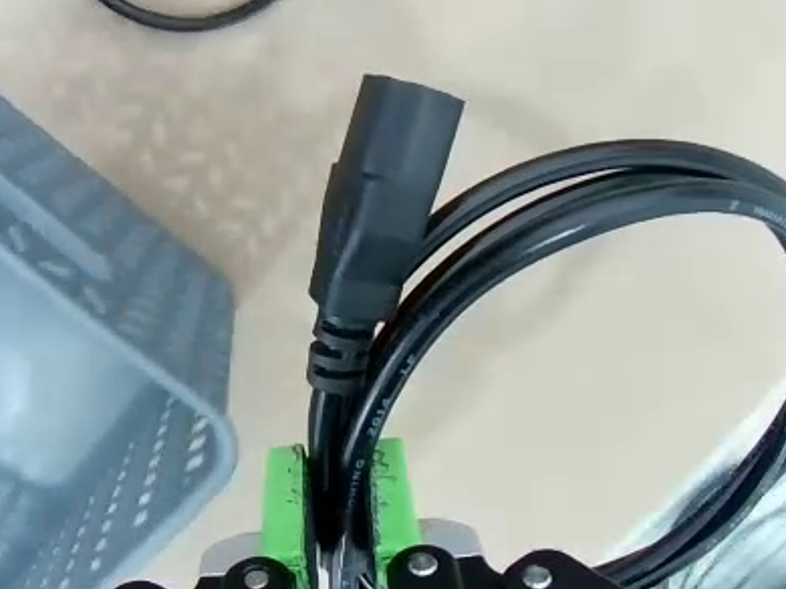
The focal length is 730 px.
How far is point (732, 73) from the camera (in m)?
0.31
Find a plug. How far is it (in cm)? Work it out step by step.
Pixel: (385, 178)
Endpoints: (341, 318), (414, 86)
Size in pixels = √((414 - 341)² + (318 - 86)²) = 243 px
Real size ≈ 3.8 cm
Distance from the camera = focal length × real size / size in pixels = 730 × 3.8 / 243 = 11.4 cm
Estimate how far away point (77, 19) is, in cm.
29.5
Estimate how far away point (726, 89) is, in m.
0.32
